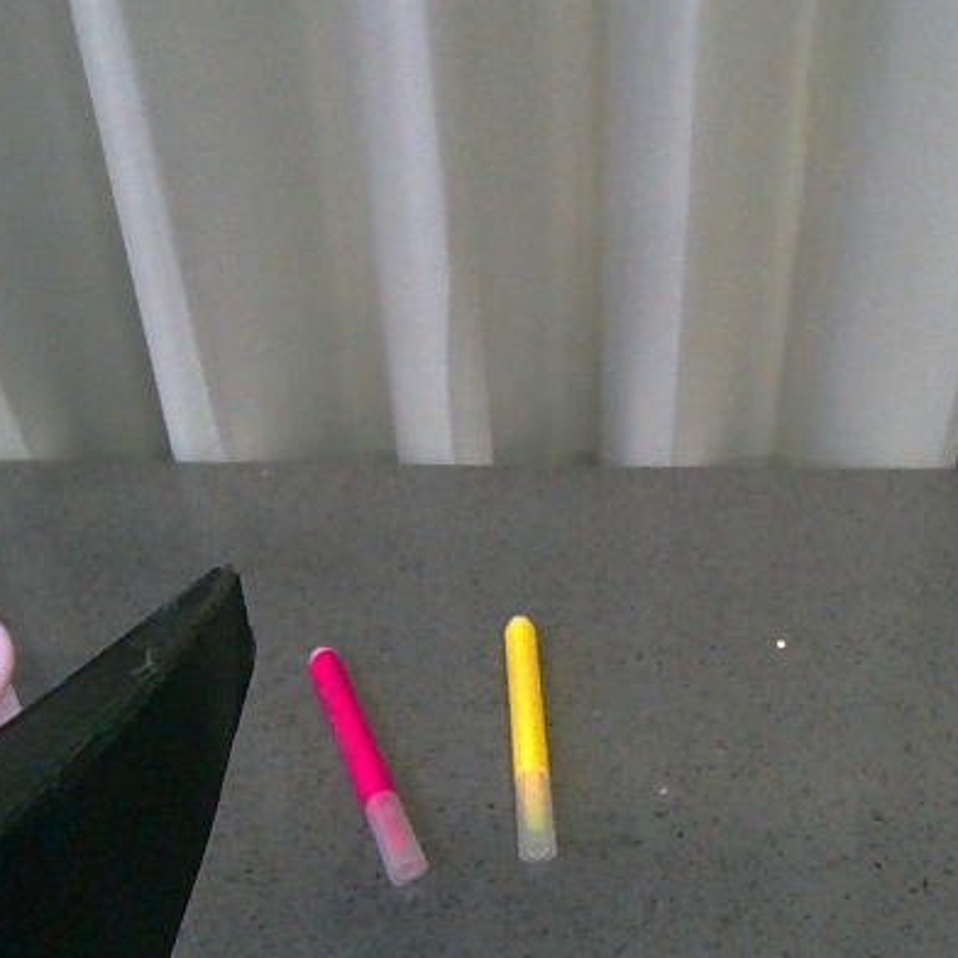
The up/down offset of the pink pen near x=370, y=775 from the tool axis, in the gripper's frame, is 28.4 centimeters down.
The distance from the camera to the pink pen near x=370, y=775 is 41.6 centimeters.
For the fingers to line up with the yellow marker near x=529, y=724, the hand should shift 1.9 centimeters to the left.
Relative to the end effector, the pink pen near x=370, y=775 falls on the left.
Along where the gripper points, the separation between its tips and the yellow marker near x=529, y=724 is 22.4 centimeters.
